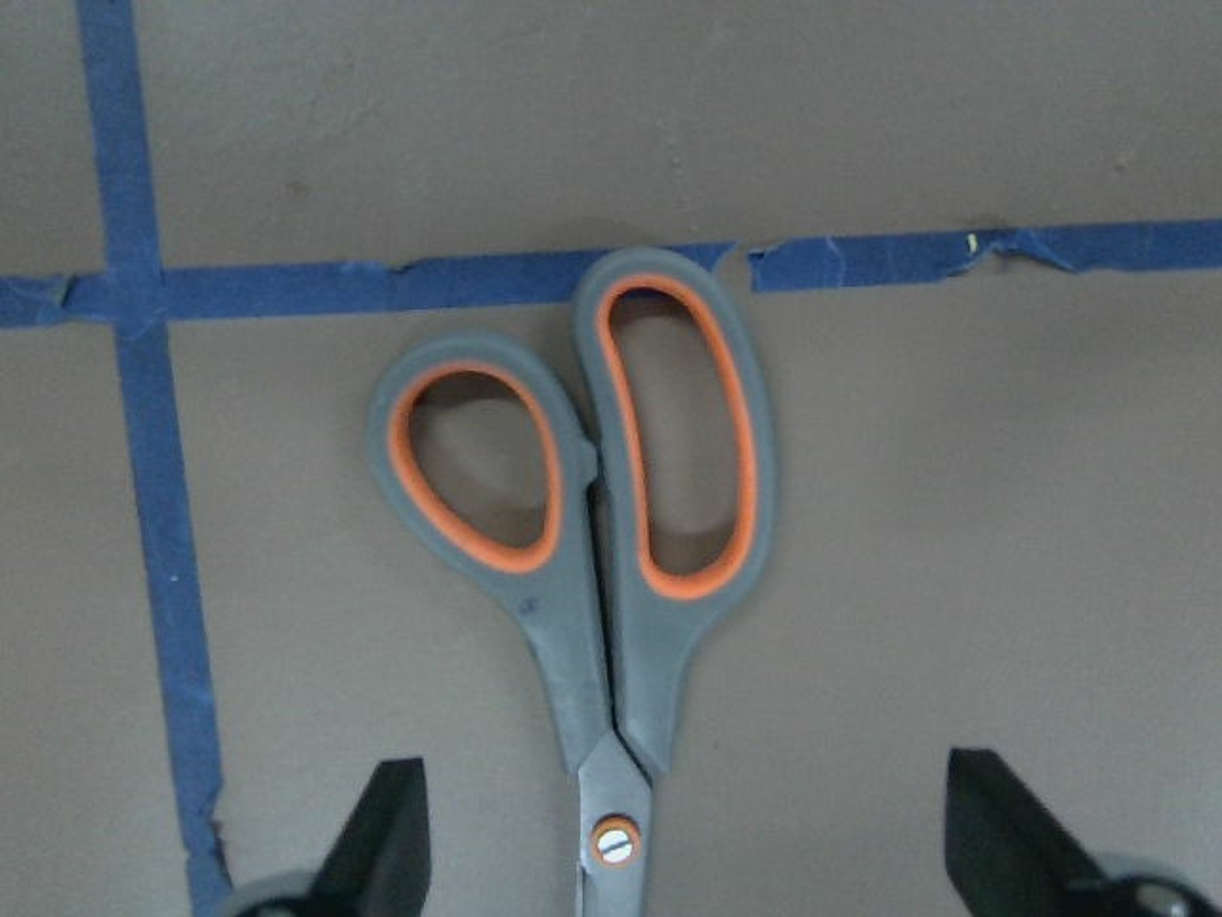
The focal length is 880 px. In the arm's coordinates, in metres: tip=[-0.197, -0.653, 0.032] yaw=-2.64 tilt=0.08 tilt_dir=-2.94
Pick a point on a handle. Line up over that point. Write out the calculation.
Handle: at (663, 610)
Going straight down, the gripper lands at: (665, 729)
Gap right in the picture ≈ -0.001 m
Gap up in the picture ≈ 0.026 m
Picture right, in the arm's axes = (cos(yaw), sin(yaw)) = (cos(-2.64), sin(-2.64)) = (-0.877, -0.481)
Picture up, in the arm's axes = (-sin(yaw), cos(yaw)) = (0.481, -0.877)
Move = gap right * picture right + gap up * picture up = -0.001 * (-0.877, -0.481) + 0.026 * (0.481, -0.877) = (0.013, -0.022) m
Target = tip + move = (-0.197, -0.653) + (0.013, -0.022) = (-0.184, -0.675) m
Length of the move = sqrt(0.013^2 + (-0.022)^2) = 0.026 m
Already lined up (within 0.02 m)? 0.026 >= 0.02, so no
